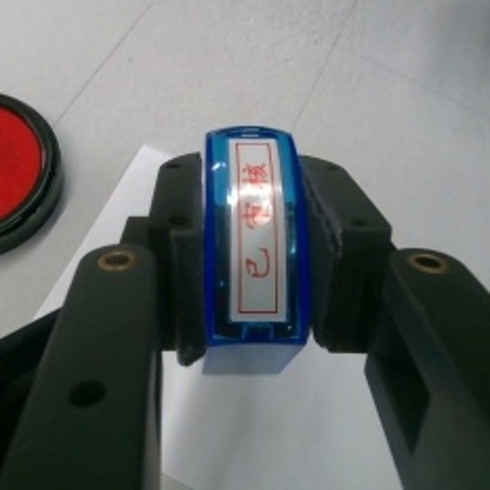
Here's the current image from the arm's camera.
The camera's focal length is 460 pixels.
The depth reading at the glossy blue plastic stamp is 8cm.
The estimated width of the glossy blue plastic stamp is 2cm.
